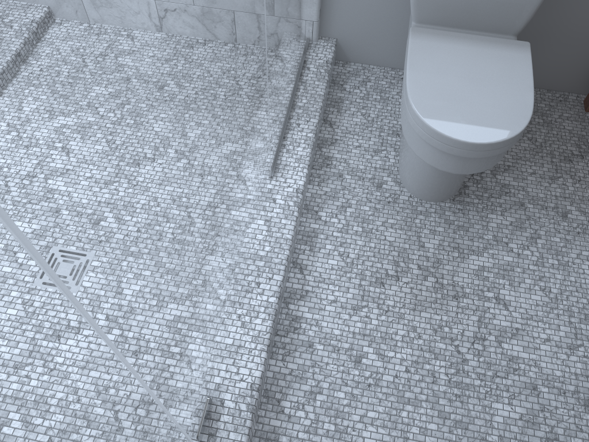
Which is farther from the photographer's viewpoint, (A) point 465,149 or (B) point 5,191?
(B) point 5,191

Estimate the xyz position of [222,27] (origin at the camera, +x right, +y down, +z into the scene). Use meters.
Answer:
(-0.32, -0.84, 2.23)

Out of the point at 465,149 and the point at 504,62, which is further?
the point at 504,62

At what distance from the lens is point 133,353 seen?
5.65 ft

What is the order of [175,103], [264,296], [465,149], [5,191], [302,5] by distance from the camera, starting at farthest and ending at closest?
1. [302,5]
2. [5,191]
3. [175,103]
4. [264,296]
5. [465,149]

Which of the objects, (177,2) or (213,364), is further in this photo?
(177,2)

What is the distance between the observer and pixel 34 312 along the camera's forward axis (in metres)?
2.04

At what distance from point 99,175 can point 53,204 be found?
0.83ft

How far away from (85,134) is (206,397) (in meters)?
1.27

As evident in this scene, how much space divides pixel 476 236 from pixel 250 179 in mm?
879

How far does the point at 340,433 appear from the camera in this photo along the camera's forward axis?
135 cm

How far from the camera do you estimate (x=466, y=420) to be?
1368mm

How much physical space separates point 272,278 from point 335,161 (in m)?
0.58

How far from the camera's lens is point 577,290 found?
5.20 feet

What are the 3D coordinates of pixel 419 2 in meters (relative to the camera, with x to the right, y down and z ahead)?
(0.39, -0.68, 1.58)

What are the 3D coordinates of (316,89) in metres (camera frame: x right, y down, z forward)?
(0.08, -0.49, 1.90)

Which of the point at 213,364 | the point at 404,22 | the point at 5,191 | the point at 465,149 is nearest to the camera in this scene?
the point at 465,149

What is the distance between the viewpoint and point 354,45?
2072 mm

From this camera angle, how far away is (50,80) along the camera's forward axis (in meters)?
2.42

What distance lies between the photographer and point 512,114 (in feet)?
4.45

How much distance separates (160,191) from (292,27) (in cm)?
122

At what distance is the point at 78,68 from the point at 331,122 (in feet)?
4.23

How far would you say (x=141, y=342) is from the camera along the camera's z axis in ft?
5.63
